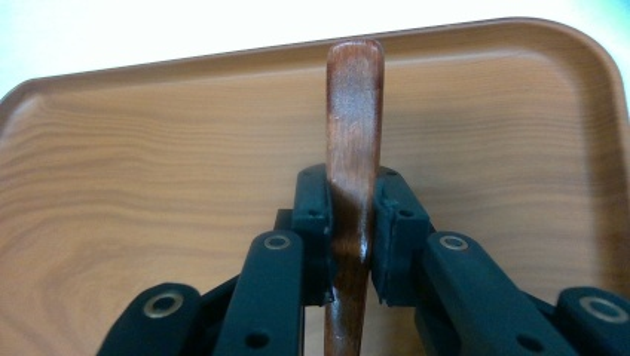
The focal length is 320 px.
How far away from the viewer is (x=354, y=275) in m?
0.08

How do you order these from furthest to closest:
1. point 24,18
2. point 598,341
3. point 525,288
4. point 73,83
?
point 24,18 > point 73,83 > point 525,288 > point 598,341

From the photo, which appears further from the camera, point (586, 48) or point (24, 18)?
point (24, 18)

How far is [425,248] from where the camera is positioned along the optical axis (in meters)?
0.07

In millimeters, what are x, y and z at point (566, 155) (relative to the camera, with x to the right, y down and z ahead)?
(89, -8, 113)

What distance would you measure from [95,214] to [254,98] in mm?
113

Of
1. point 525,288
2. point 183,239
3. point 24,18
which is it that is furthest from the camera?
point 24,18

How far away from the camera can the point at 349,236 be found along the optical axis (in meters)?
0.08

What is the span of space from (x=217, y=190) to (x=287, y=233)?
0.10 meters

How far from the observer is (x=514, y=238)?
0.11 meters

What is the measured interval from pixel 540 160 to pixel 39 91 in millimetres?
333

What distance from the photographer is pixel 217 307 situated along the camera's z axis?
6.4cm

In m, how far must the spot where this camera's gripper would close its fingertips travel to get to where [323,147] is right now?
0.04

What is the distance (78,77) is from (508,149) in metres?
0.28

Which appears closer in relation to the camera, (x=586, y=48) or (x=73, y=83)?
(x=586, y=48)

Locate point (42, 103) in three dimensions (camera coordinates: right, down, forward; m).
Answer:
(-0.212, -0.058, 0.250)

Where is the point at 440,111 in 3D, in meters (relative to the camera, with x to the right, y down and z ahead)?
(0.053, -0.027, 0.135)

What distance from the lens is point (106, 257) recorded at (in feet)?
0.55

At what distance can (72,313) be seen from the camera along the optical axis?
163mm

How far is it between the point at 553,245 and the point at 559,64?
2.77 inches

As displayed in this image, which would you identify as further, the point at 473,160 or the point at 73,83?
the point at 73,83

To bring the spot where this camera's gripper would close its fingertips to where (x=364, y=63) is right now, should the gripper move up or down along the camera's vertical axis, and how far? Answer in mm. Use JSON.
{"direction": "up", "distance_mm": 31}

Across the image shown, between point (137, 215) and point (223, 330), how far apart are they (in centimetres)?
14.9

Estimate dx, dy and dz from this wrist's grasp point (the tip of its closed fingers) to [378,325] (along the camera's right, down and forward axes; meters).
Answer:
(0.014, 0.046, 0.001)

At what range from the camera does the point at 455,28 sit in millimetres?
138

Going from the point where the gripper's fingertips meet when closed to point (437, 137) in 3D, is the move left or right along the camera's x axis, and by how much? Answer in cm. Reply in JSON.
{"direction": "right", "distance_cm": 4.1}

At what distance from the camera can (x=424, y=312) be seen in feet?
0.23
